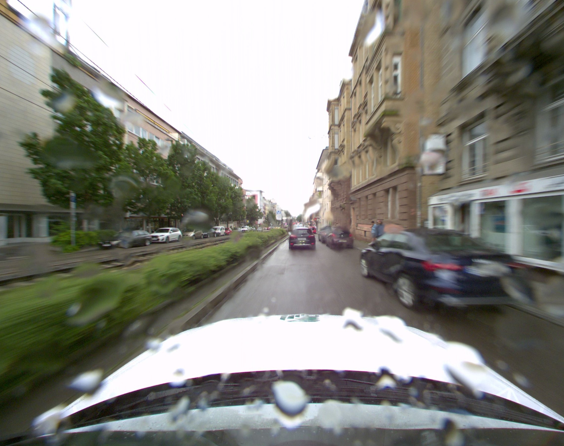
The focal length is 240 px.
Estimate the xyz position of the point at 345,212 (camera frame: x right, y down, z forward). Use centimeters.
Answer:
(782, -120, 2858)

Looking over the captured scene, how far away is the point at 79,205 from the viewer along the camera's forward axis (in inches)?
754

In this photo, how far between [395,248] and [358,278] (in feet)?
7.11

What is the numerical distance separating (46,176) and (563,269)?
2564 cm

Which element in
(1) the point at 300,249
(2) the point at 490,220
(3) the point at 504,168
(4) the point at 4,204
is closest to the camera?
(3) the point at 504,168

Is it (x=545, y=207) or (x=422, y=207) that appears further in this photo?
(x=422, y=207)

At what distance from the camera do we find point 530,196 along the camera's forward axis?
5.22 meters

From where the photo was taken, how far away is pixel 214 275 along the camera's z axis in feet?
20.3

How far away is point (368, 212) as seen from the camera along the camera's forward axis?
753 inches

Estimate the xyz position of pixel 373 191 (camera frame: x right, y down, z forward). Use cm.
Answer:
(703, -241, 1787)

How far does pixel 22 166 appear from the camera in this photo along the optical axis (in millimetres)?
18951

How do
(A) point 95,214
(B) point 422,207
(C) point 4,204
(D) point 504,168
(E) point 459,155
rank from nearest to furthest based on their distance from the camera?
(D) point 504,168 → (E) point 459,155 → (B) point 422,207 → (C) point 4,204 → (A) point 95,214

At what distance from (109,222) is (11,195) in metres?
11.4

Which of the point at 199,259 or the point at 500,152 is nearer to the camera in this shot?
the point at 199,259

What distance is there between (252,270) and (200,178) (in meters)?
35.3

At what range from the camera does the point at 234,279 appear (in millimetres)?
6449

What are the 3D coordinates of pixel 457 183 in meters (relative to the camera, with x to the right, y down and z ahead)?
(6.41, -1.40, 8.31)

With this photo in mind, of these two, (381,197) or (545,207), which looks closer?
(545,207)

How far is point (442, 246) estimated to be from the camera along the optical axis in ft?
13.2

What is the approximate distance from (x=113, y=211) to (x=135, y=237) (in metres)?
11.4

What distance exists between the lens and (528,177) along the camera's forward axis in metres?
5.45

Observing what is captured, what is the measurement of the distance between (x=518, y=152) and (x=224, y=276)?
8.48 meters

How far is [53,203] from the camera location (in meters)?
18.5
